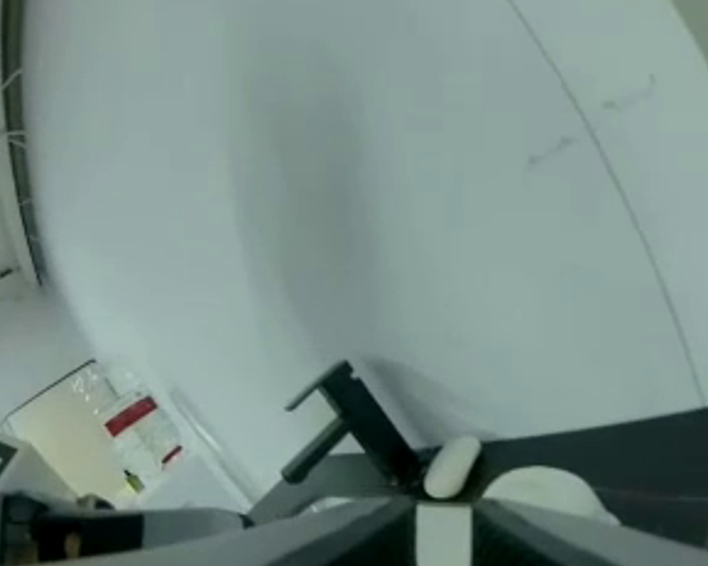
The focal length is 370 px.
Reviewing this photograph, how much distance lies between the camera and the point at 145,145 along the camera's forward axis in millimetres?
691

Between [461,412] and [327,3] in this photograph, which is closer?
[327,3]

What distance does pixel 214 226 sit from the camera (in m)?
0.62

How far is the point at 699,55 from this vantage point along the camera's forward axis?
151 millimetres

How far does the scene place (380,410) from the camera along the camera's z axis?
478 millimetres

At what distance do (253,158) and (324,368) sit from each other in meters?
0.32

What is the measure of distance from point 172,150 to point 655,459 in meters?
0.78

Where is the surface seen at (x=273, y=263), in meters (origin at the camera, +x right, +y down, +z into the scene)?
(-0.117, -0.029, 0.547)

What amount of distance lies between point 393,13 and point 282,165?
220 mm

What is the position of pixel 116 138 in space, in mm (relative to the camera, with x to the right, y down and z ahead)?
(-543, -321, 781)

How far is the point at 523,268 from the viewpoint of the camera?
301 millimetres

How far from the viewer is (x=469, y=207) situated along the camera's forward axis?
315mm

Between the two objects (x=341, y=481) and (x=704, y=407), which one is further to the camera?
(x=341, y=481)

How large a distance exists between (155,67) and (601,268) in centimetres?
71.0

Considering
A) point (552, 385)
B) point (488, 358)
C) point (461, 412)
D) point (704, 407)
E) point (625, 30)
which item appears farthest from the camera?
point (461, 412)

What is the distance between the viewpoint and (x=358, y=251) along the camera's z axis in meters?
0.42

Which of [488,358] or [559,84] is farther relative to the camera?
[488,358]

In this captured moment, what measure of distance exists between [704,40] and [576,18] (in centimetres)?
8.8

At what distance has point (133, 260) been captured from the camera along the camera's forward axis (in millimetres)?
1015

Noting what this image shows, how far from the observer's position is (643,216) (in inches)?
8.51

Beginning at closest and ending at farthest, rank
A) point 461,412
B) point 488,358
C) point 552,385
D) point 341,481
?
point 552,385 → point 488,358 → point 461,412 → point 341,481

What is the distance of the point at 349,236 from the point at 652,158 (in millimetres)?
312

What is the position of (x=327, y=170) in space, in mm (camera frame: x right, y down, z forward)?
(-32, -124, 408)
